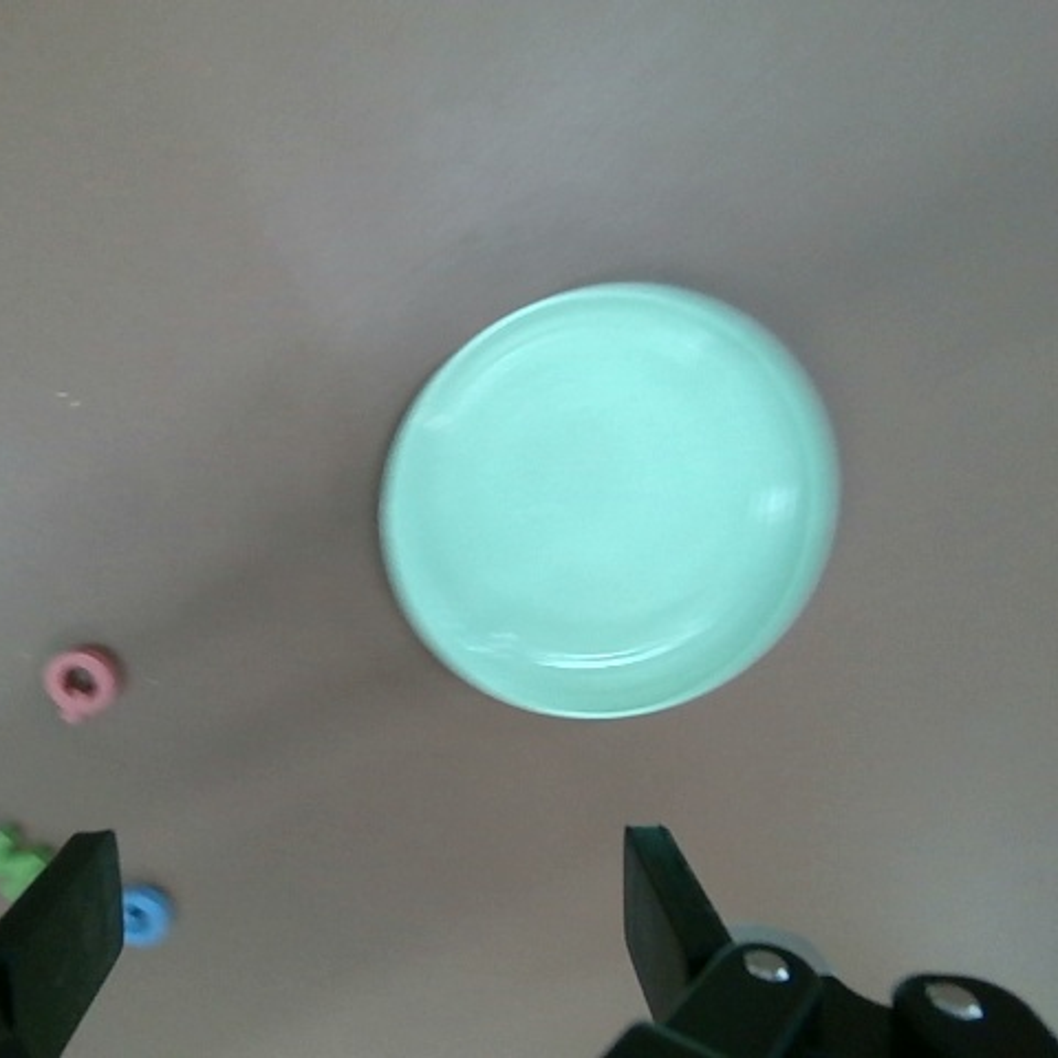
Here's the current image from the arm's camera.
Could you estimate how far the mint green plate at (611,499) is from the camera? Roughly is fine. 40 centimeters.
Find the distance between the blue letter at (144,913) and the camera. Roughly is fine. 46 centimeters.
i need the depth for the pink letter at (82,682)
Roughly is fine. 43 centimeters.
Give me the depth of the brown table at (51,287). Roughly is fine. 37 centimeters.
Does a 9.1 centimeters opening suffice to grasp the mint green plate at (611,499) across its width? No.
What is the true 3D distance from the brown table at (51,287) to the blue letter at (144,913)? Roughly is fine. 32 centimeters.
